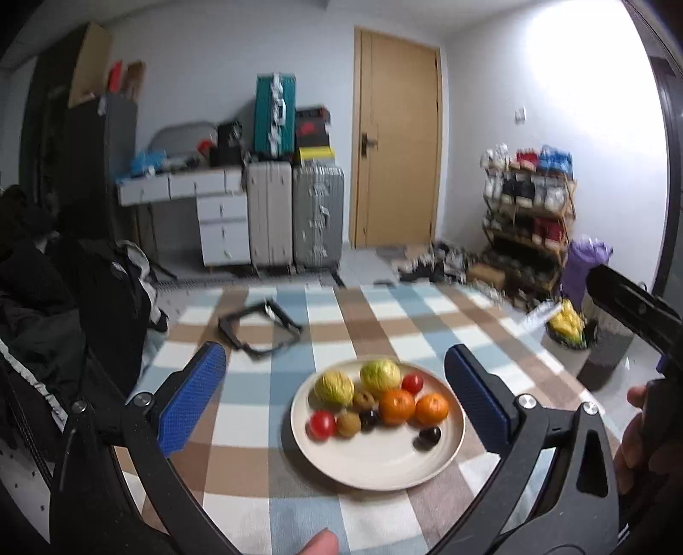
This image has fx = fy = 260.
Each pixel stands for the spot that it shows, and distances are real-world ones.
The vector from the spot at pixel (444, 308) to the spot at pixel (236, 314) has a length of 16.9 inches.
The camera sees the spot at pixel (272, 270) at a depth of 72.3 inches.
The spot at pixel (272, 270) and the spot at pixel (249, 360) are 59.3 inches apart.
